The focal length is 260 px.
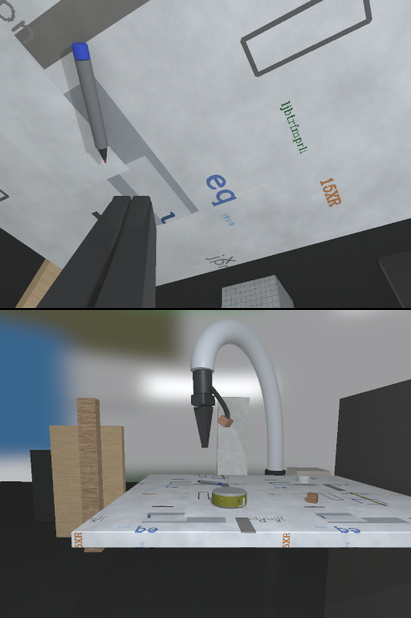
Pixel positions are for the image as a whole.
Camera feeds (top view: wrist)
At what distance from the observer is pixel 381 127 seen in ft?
0.696

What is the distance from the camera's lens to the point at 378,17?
0.169m

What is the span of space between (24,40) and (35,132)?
0.253ft

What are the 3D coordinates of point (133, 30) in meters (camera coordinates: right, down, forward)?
(-0.049, -0.084, 0.184)

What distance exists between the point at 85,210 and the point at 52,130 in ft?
0.329

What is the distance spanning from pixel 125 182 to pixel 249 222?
138 millimetres

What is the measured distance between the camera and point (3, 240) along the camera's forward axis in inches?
69.65

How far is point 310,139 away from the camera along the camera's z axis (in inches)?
8.77

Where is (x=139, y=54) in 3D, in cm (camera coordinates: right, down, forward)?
(-4.7, -7.1, 19.3)

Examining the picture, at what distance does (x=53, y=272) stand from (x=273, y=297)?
143.9 centimetres

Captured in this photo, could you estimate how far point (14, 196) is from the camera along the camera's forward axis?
28.3 centimetres

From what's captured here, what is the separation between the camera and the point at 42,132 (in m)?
0.236

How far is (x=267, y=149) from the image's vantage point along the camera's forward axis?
0.758 ft

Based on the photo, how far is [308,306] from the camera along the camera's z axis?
81.57 inches

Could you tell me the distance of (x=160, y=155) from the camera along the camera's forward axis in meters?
0.242

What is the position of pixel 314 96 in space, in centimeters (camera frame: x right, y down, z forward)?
(8.5, -4.5, 20.1)
